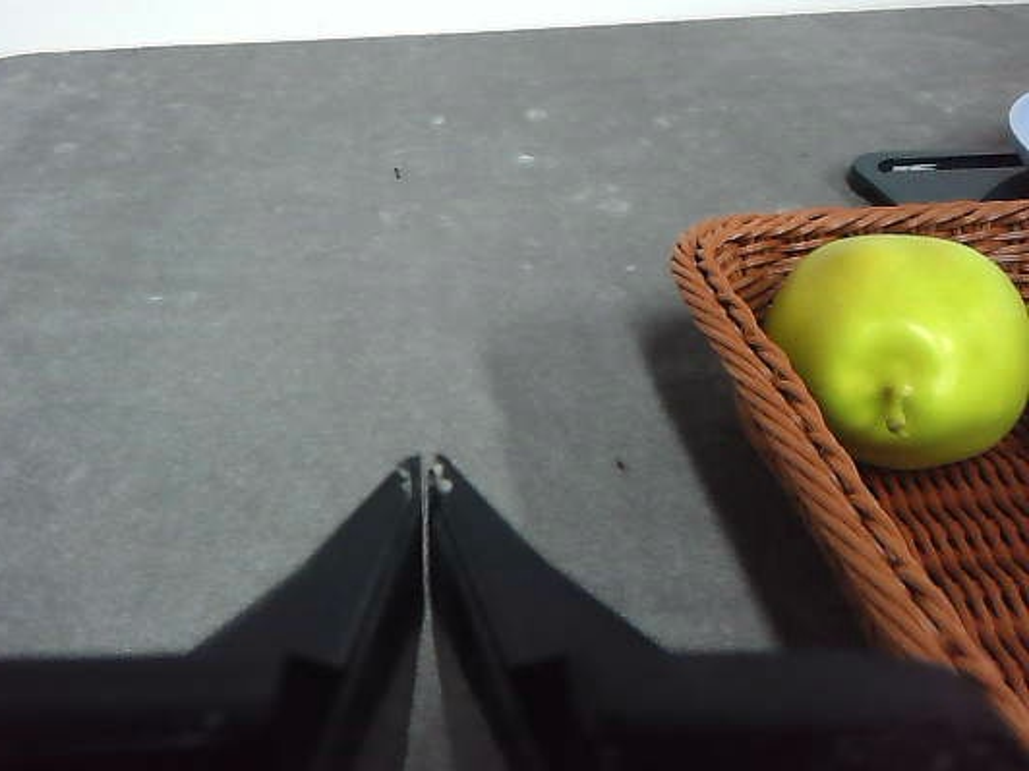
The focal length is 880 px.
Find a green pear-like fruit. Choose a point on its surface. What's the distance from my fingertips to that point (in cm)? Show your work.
Where the fingertips would meet: pixel (424, 485), depth ≈ 13.3 cm
Green pear-like fruit: pixel (898, 346), depth ≈ 23.5 cm
Forward = object depth - fingertip depth = 23.5 - 13.3 = 10.2 cm
Right of the fingertips ≈ 12.6 cm
Down from the fingertips ≈ -1.7 cm
Total distance = √(forward² + right² + down²) = √(10.2² + 12.6² + (-1.7)²) = 16.3 cm
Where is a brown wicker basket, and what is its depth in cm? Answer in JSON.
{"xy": [759, 368], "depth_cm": 24.1}
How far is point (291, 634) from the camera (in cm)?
8.2
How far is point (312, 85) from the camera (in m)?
0.64
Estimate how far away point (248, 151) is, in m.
0.54
